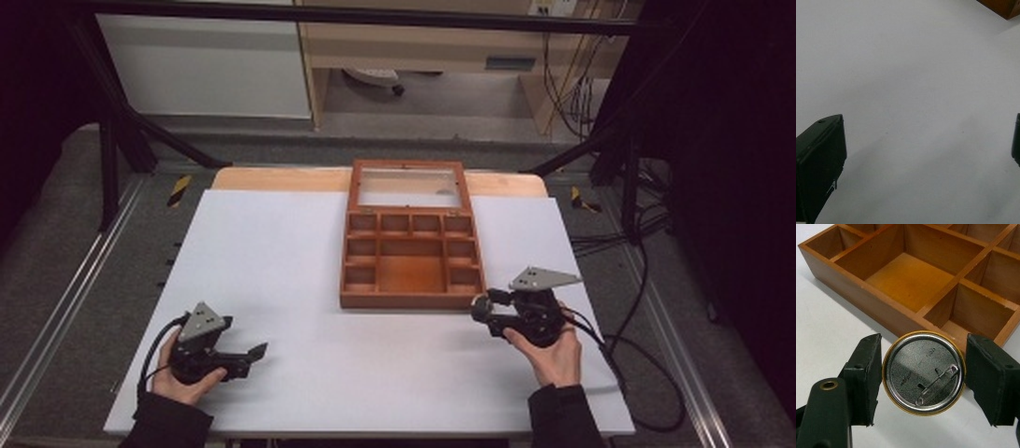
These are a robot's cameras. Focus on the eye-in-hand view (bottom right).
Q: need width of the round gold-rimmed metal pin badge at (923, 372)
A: About 3.6 centimeters, judging by the image.
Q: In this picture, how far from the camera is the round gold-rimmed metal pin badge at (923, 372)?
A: 9.1 centimeters or so.
